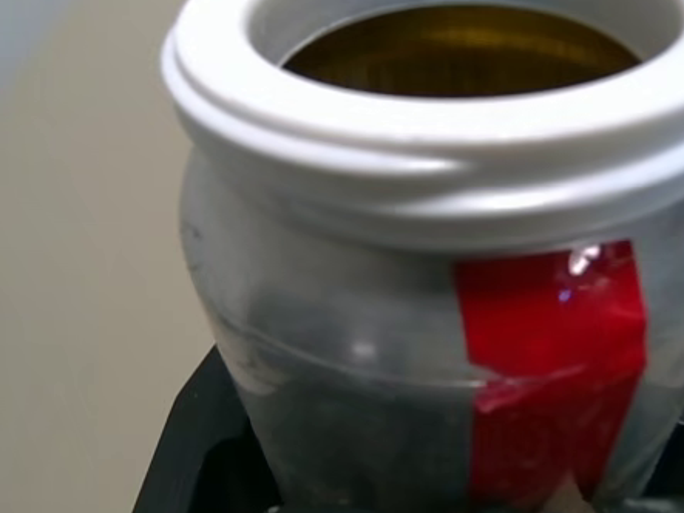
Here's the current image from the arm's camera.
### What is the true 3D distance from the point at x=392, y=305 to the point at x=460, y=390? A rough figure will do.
Straight line: 1 centimeter.

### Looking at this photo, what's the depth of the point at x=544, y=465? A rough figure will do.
6 centimeters or so.

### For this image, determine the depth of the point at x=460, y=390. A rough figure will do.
Approximately 6 centimeters.

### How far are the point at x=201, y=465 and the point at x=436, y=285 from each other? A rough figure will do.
Close to 4 centimeters.

